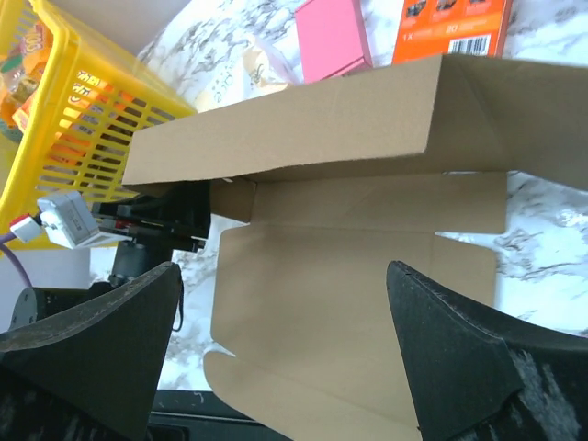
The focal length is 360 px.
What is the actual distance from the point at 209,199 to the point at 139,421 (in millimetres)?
311

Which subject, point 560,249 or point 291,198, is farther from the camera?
point 291,198

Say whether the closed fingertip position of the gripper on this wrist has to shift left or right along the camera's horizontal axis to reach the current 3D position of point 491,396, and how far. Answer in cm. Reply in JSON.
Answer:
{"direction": "right", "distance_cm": 4.4}

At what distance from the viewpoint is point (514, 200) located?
30.7cm

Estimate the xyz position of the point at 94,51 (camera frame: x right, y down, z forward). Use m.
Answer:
(-0.249, -0.210, 0.439)

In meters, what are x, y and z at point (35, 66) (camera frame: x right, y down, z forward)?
(-0.402, -0.240, 0.549)

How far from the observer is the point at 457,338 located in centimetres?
8.3

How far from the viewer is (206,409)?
0.51 metres

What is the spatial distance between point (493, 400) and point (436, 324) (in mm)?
28

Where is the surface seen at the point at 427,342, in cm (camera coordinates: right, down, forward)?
(3.7, 3.4, 10.2)

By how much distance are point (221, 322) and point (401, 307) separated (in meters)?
0.42

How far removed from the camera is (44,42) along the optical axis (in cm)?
56.0

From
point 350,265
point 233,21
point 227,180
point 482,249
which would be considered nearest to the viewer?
point 482,249

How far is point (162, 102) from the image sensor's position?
50.8cm

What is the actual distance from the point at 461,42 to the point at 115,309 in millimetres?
363

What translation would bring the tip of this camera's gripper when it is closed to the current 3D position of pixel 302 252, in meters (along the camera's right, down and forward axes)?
(0.014, 0.017, 0.292)

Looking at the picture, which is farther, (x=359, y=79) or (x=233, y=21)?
(x=233, y=21)

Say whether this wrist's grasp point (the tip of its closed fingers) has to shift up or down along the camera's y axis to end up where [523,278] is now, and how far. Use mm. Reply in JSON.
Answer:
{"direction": "down", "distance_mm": 27}

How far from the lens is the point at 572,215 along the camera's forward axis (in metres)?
0.28

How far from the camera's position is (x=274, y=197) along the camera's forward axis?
48.3 centimetres

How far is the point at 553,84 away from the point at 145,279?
8.11 inches

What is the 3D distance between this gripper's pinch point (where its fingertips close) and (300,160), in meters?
0.09

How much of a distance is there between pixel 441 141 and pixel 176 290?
0.727ft

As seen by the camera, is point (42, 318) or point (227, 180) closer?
point (42, 318)

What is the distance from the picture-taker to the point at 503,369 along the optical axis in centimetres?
6.5

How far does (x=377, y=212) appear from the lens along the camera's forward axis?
0.39m

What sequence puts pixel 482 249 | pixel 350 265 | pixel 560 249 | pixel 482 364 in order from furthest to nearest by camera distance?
pixel 350 265 > pixel 482 249 > pixel 560 249 > pixel 482 364
